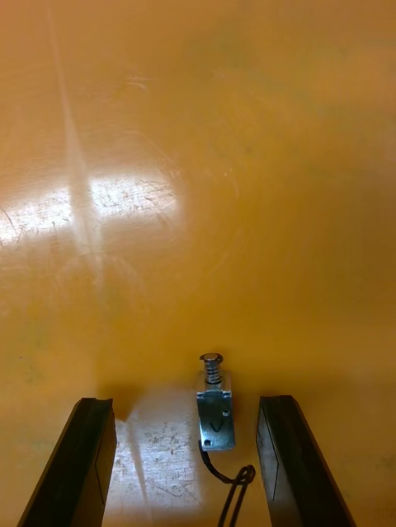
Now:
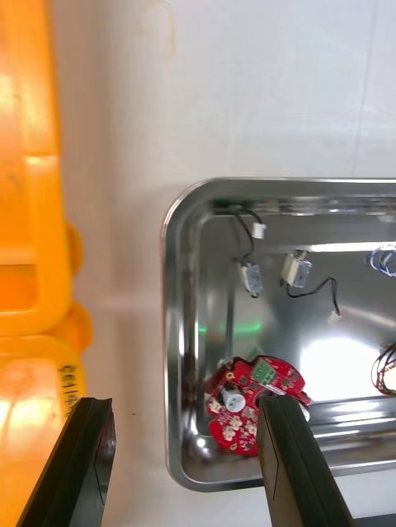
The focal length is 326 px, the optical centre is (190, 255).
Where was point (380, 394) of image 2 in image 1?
out of view
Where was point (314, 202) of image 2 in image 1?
out of view
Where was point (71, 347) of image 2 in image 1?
out of view
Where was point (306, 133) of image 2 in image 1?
out of view
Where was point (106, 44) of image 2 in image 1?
out of view
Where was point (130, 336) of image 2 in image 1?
out of view
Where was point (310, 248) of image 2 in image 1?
out of view
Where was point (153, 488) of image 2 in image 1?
out of view
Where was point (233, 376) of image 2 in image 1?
out of view
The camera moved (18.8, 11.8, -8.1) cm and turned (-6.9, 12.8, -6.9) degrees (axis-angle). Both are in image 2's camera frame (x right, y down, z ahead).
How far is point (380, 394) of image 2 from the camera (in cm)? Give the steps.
Match in image 1: out of view, so can't triangulate
Estimated depth ≈ 30.4 cm
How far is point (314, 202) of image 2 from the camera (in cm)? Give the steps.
Match in image 1: out of view, so can't triangulate
Estimated depth ≈ 23.6 cm
